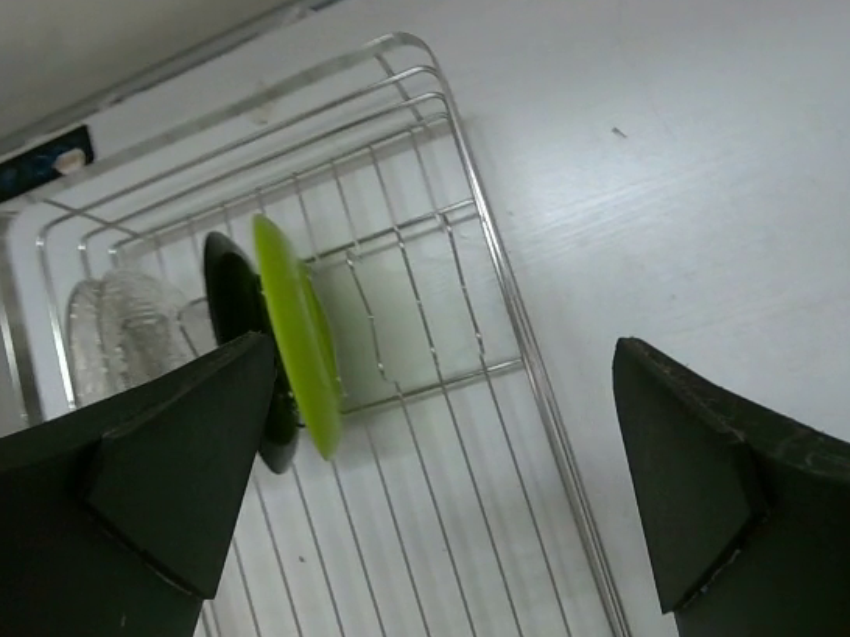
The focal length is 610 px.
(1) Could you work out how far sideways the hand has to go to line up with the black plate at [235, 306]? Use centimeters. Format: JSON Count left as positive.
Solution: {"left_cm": 11.7}
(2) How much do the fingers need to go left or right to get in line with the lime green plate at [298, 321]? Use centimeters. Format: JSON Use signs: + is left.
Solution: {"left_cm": 7.8}
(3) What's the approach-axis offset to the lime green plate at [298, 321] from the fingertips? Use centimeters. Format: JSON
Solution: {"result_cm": 9.7}
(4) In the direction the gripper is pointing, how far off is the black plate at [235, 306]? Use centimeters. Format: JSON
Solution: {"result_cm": 11.5}
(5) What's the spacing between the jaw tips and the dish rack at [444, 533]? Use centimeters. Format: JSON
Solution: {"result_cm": 31.3}
